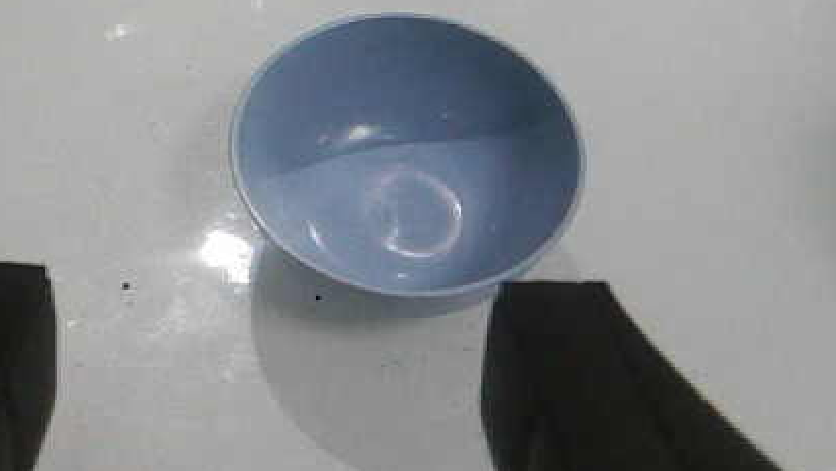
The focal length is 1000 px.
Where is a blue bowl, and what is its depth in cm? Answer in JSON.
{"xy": [408, 155], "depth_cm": 43.6}
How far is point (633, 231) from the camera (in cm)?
41.8
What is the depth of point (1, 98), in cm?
46.9
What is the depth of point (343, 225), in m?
0.416
